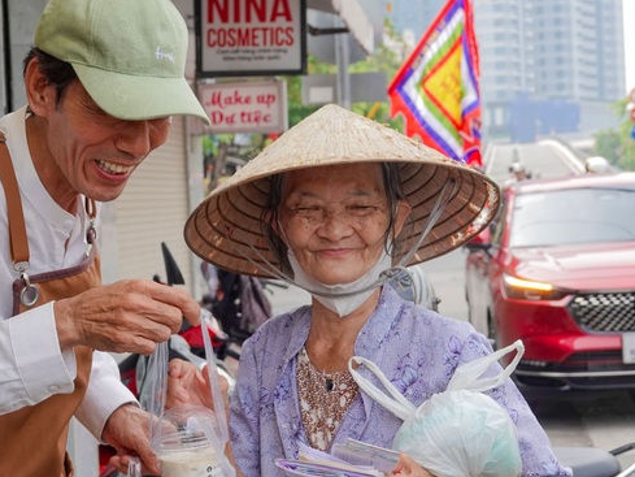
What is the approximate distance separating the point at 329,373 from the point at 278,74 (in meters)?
7.39

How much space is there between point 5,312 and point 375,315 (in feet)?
2.62

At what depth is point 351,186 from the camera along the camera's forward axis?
103 inches

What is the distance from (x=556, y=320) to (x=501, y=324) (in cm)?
61

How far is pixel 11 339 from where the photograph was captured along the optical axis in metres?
2.09

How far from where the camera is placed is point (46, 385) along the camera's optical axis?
6.98 ft

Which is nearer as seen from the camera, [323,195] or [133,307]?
[133,307]

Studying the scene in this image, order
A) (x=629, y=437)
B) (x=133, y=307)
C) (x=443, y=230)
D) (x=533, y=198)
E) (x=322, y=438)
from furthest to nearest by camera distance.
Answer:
(x=533, y=198)
(x=629, y=437)
(x=443, y=230)
(x=322, y=438)
(x=133, y=307)

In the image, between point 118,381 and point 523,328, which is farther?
point 523,328

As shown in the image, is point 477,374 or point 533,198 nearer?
point 477,374

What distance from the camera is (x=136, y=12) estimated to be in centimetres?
232

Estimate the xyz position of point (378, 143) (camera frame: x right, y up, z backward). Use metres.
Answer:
(0.13, 0.20, -2.51)

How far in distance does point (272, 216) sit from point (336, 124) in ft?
1.09

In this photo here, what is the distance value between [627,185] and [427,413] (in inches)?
309

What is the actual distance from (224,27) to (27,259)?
7.23 meters

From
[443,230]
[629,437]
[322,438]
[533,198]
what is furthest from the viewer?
[533,198]

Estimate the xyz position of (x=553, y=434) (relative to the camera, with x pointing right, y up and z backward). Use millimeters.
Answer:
(1627, -1351, -8111)

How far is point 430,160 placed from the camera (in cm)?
252

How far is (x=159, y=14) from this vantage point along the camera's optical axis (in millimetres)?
2348

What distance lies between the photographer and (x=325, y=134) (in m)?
2.56

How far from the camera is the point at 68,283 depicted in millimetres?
2452

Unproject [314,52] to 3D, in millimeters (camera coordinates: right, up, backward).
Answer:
(-48, 3327, -21028)

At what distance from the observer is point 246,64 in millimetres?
9520
